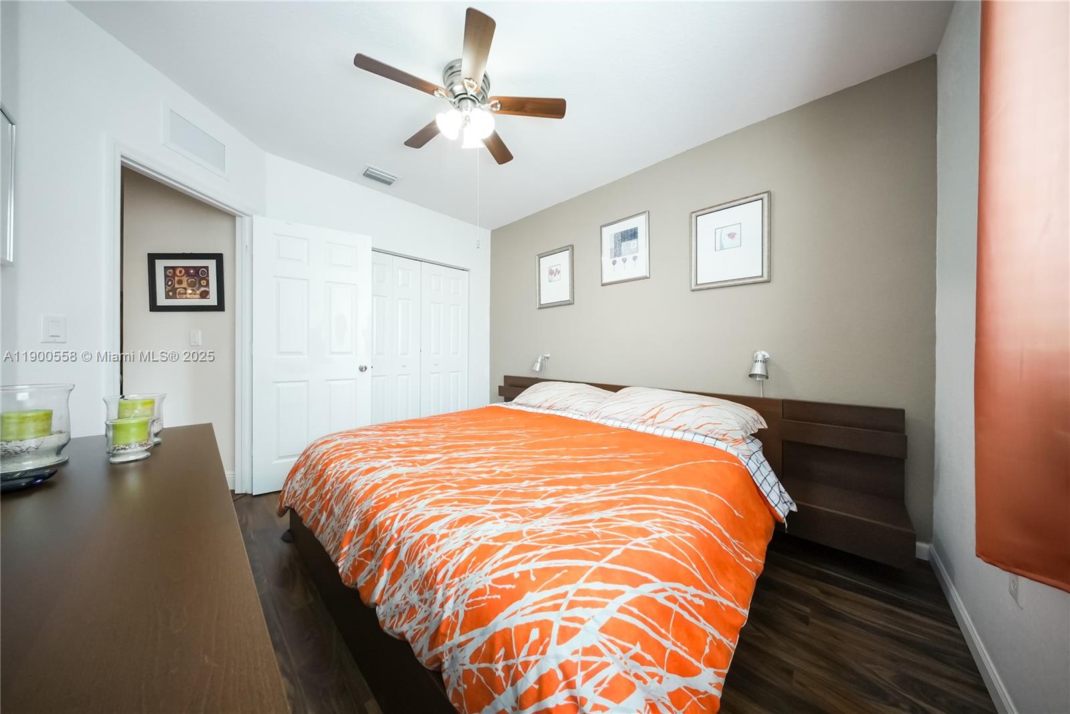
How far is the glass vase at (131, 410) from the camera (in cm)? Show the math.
Opposite edges: (106, 418), (162, 418)
Actual size ≈ 17.1 cm
Apparent size = 162 - 106 = 56 px
Focal length ≈ 300 px
Depth = focal length * actual size / apparent size = 300 * 17.1 / 56 = 91.6 cm
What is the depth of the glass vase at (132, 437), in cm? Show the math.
Opposite edges: (106, 440), (153, 440)
Actual size ≈ 11.5 cm
Apparent size = 153 - 106 = 47 px
Depth = focal length * actual size / apparent size = 300 * 11.5 / 47 = 73.4 cm
